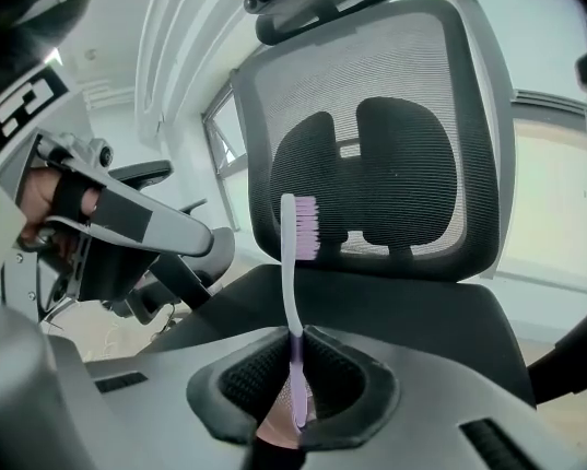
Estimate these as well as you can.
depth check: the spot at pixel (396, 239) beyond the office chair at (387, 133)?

Yes.

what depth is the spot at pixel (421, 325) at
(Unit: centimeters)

16.8

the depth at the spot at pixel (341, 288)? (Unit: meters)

0.282

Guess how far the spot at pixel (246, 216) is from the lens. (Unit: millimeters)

2029

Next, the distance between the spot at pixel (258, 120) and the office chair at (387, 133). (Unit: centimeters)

29.0

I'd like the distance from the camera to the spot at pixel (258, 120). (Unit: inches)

13.7

